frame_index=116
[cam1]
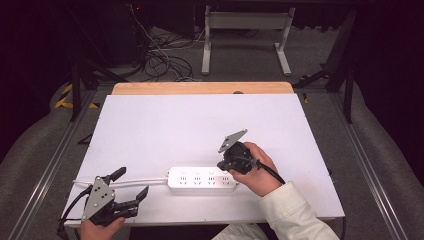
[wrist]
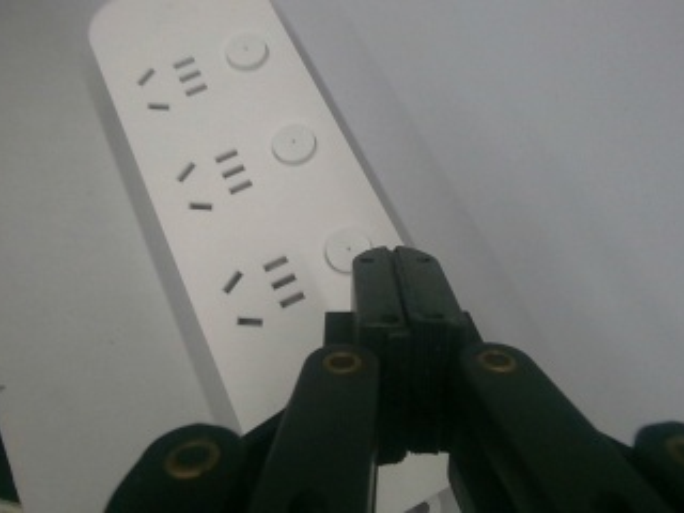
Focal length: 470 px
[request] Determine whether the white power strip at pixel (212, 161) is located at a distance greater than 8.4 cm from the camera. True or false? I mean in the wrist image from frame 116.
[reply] True
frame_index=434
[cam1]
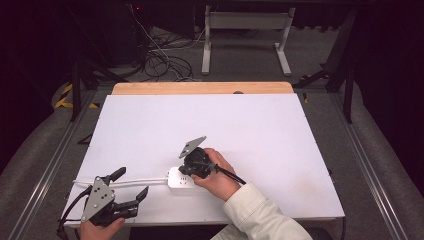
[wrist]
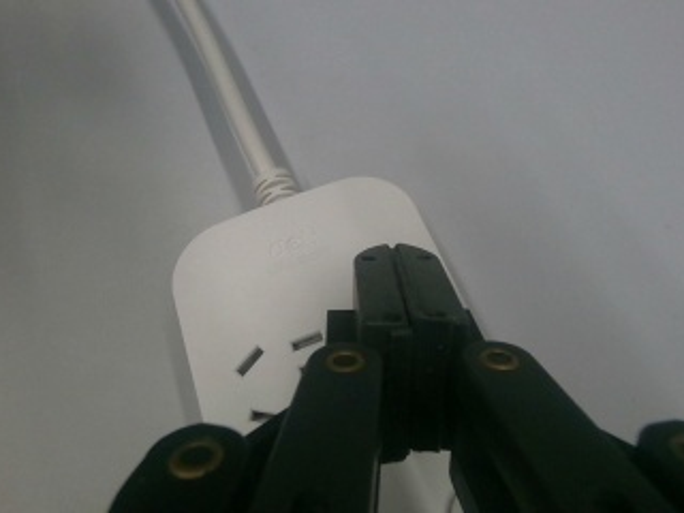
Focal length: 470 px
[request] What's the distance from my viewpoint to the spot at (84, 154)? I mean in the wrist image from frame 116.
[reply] Along the camera's viewing axis, the spot at (84, 154) is 19.2 cm out.
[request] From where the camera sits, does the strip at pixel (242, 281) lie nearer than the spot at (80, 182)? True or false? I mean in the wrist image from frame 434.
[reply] True
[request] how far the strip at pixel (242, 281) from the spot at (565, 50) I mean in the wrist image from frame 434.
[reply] The Euclidean distance from the strip at pixel (242, 281) to the spot at (565, 50) measures 15.8 cm.
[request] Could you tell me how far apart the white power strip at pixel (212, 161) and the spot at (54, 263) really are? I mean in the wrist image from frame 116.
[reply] A string stretched from the white power strip at pixel (212, 161) to the spot at (54, 263) would measure 8.0 cm.
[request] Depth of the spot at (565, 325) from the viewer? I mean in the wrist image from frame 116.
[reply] The depth at the spot at (565, 325) is 17.0 cm.
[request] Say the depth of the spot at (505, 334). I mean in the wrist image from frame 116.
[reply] Seen from the camera, the spot at (505, 334) lies at a depth of 16.9 cm.
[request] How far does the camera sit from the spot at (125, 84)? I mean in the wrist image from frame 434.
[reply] The distance from the camera to the spot at (125, 84) comes out to 18.9 cm.
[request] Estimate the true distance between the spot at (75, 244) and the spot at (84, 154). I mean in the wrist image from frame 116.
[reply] The distance from the spot at (75, 244) to the spot at (84, 154) is 3.9 cm.
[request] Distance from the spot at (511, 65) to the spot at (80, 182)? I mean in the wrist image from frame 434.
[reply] From the spot at (80, 182) to the spot at (511, 65) it is 17.1 cm.
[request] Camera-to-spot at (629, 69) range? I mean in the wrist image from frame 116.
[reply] Judging by eye, the spot at (629, 69) is 20.1 cm from the camera.
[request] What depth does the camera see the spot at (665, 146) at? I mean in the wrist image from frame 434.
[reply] The spot at (665, 146) is at a depth of 16.3 cm.
